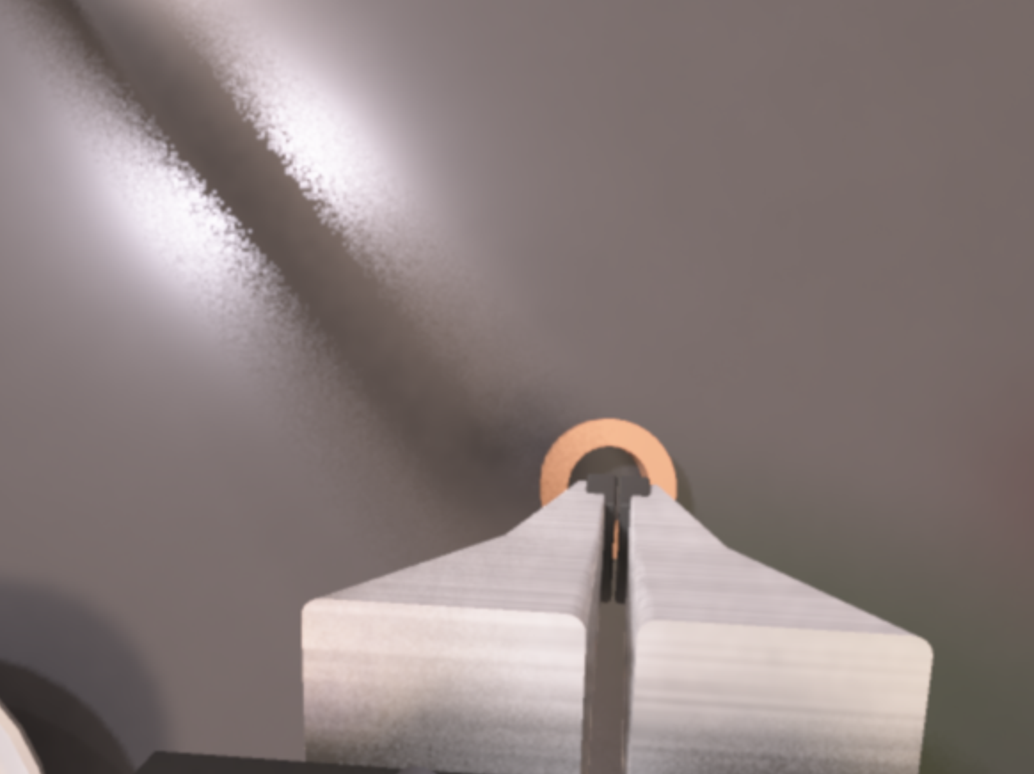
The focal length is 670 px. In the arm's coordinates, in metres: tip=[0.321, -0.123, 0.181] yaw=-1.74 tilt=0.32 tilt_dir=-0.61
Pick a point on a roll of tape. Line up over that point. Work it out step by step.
Roll of tape: at (597, 437)
Where the gripper would land: (574, 474)
Error right in the picture ≈ 0.007 m
Error up in the picture ≈ 0.015 m
Picture right, in the arm's axes = (cos(yaw), sin(yaw)) = (cos(-1.74), sin(-1.74)) = (-0.168, -0.986)
Picture up, in the arm's axes = (-sin(yaw), cos(yaw)) = (0.986, -0.168)
Move = error right × picture right + error up × picture up = 0.007 × (-0.168, -0.986) + 0.015 × (0.986, -0.168) = (0.014, -0.009) m
New position = tip + move = (0.321, -0.123) + (0.014, -0.009) = (0.335, -0.132) m
Distance to move = √(0.014² + (-0.009)²) = 0.017 m
Lined up before the move (within 0.02 m)? 0.017 < 0.02, so yes
